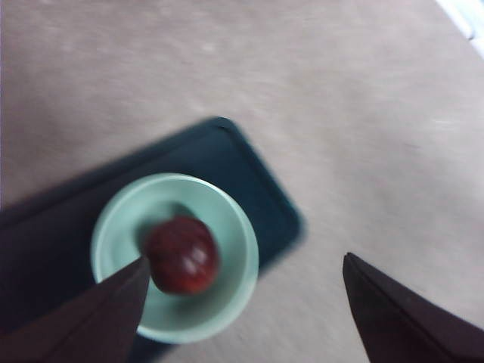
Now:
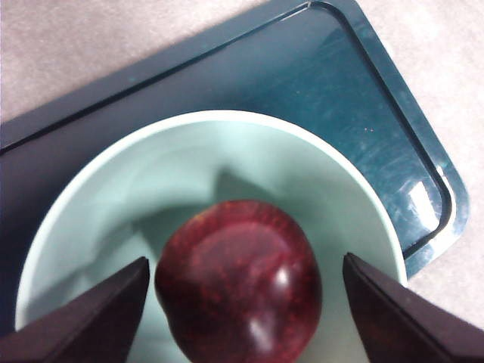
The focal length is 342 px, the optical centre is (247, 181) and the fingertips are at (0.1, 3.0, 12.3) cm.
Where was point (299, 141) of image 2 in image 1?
[210, 190]
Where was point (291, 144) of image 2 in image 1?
[208, 192]
